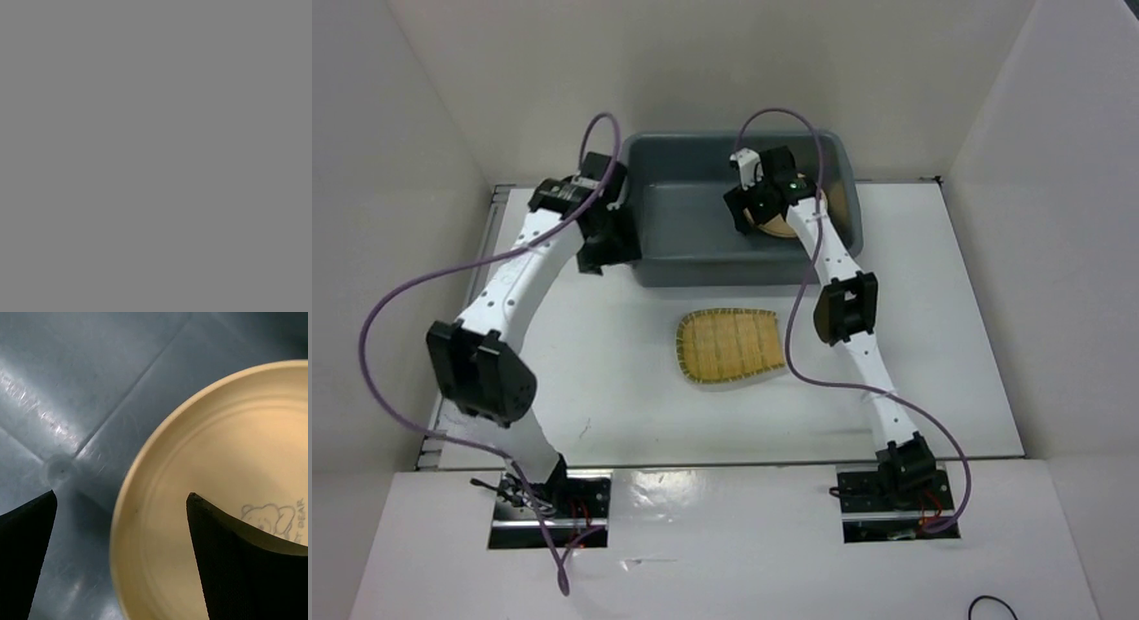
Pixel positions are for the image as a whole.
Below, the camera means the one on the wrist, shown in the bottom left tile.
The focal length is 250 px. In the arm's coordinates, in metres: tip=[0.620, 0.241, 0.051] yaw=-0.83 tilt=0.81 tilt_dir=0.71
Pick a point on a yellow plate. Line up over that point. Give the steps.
Yellow plate: at (228, 506)
Where the gripper would land: (120, 497)
Offset right in the picture ≈ 0.069 m
Offset up in the picture ≈ -0.008 m
Picture right, in the arm's axes = (cos(yaw), sin(yaw)) = (cos(-0.83), sin(-0.83)) = (0.675, -0.738)
Picture up, in the arm's axes = (-sin(yaw), cos(yaw)) = (0.738, 0.675)
Move = offset right × picture right + offset up × picture up = 0.069 × (0.675, -0.738) + (-0.008) × (0.738, 0.675) = (0.041, -0.056) m
Goal = tip + move = (0.620, 0.241) + (0.041, -0.056) = (0.661, 0.185) m
Distance to move = √(0.041² + (-0.056)²) = 0.069 m
Lined up before the move (within 0.02 m)? 0.069 ≥ 0.02, so no
